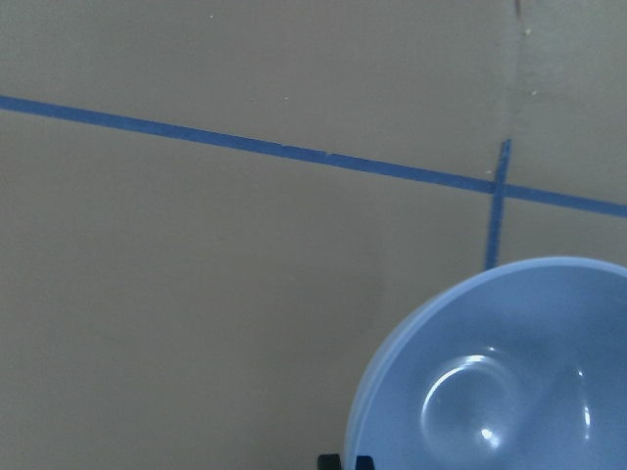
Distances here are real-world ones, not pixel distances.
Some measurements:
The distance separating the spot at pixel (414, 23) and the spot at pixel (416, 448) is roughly 30 centimetres.
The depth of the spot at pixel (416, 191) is 33 centimetres.
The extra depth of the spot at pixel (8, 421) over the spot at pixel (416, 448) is 10 centimetres.
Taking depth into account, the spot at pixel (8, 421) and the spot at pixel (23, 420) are 1 centimetre apart.
